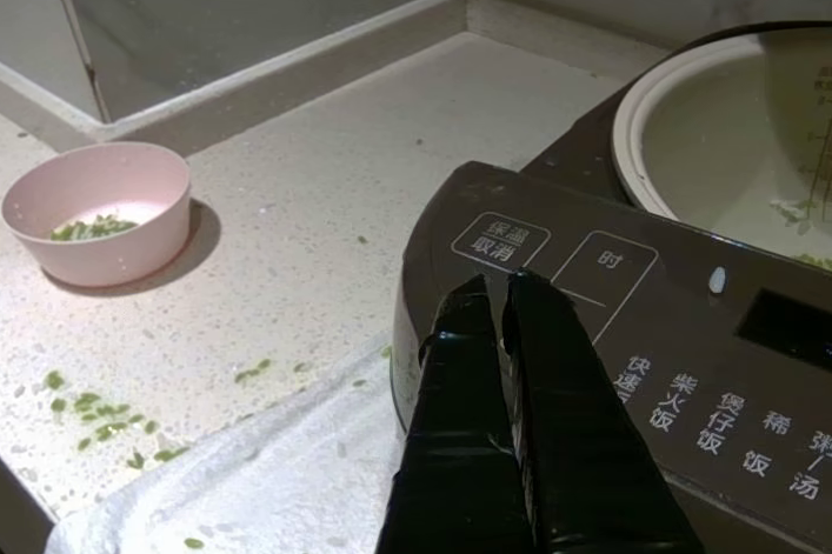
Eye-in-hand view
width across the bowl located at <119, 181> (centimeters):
12.2
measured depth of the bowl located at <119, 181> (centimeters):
54.6
